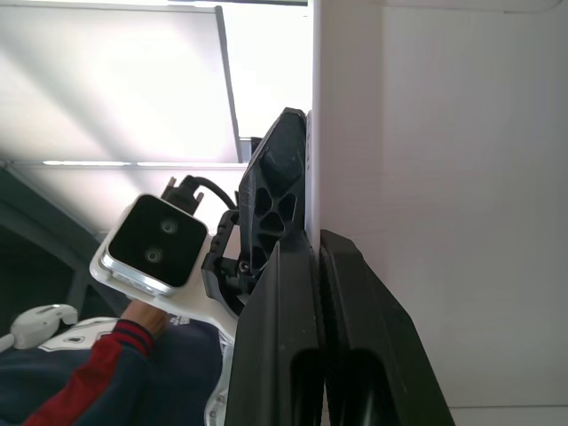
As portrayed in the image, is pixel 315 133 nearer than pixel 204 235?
Yes

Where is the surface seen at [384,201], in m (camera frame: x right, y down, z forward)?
(0.039, -0.004, 0.129)

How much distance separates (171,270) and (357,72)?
121mm

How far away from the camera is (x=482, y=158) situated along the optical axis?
137 millimetres

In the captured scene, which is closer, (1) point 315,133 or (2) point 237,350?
(2) point 237,350

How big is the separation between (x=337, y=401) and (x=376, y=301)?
0.065ft

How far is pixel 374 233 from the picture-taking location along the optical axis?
127 millimetres

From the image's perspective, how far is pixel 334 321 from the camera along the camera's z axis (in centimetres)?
6.6

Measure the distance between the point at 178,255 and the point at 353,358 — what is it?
129mm

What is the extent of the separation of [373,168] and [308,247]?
0.060 m

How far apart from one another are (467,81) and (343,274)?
111 mm

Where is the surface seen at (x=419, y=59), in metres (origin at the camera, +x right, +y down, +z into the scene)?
(0.054, -0.060, 0.134)

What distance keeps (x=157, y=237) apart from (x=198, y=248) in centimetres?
2.1

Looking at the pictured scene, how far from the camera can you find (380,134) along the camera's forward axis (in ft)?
0.426

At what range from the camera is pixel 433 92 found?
0.135 metres

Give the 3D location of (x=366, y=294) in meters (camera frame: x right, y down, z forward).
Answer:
(0.017, 0.016, 0.069)

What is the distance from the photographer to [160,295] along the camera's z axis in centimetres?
17.0

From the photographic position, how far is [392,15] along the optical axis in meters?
0.133

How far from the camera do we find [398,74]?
5.21 inches

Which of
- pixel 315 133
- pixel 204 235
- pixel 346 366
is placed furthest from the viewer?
pixel 204 235

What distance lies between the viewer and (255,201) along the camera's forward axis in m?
0.123

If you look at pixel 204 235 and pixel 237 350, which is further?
pixel 204 235

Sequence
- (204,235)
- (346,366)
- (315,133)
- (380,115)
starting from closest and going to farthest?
(346,366) → (315,133) → (380,115) → (204,235)
